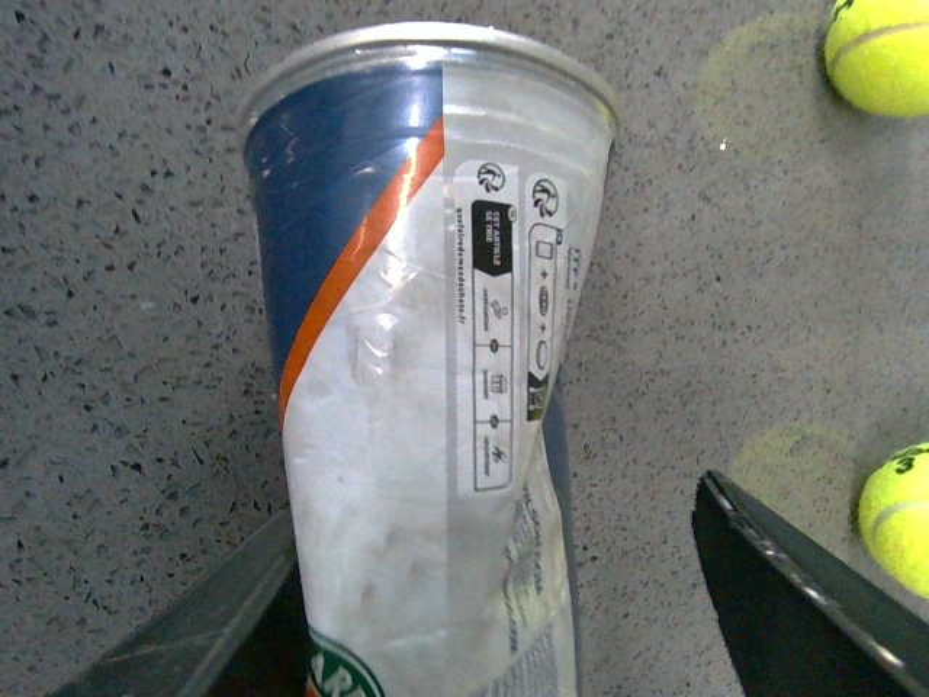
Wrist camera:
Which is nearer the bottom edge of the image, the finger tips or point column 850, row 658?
Point column 850, row 658.
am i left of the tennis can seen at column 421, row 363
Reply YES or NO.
NO
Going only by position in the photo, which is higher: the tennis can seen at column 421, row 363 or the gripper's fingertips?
The tennis can seen at column 421, row 363.
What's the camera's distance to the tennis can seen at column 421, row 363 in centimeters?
6.7 cm.
